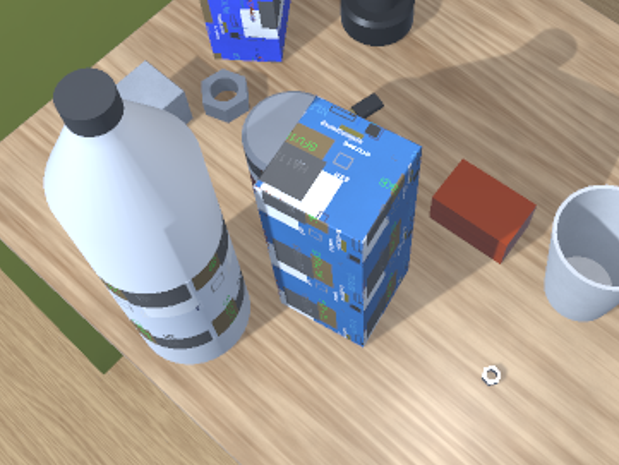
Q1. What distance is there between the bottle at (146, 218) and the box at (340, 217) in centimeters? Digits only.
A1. 11.1

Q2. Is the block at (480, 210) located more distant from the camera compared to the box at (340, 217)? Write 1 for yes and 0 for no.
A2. 1

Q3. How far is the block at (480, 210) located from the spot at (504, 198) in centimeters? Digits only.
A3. 2.2

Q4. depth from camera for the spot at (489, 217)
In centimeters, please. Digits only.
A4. 69.3

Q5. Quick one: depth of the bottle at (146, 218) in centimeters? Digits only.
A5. 48.2

